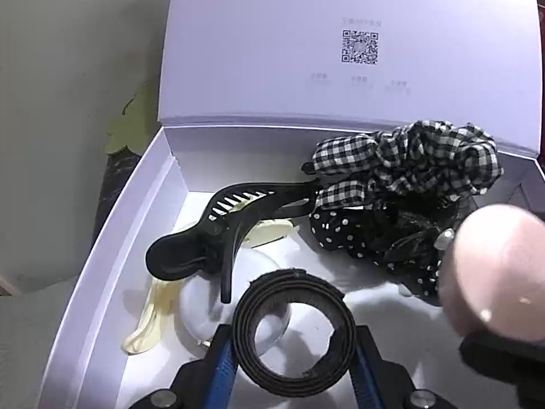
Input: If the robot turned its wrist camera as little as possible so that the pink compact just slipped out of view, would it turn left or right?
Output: left
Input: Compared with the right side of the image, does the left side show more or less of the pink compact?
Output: less
